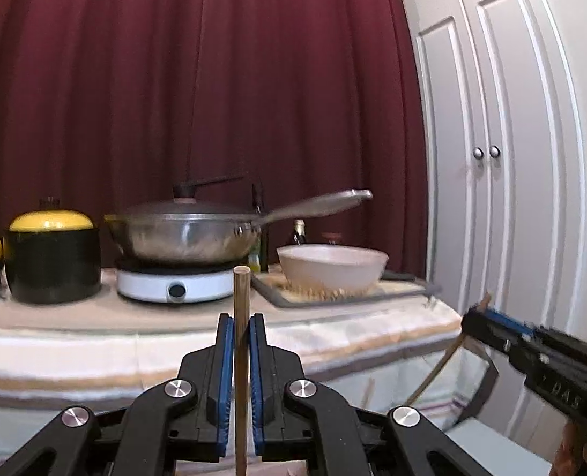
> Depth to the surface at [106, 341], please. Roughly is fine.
17 inches
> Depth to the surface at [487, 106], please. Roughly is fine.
35 inches
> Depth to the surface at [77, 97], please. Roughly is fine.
30 inches
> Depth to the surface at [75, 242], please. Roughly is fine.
21 inches
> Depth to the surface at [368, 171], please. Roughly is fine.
44 inches
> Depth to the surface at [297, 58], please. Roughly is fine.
40 inches
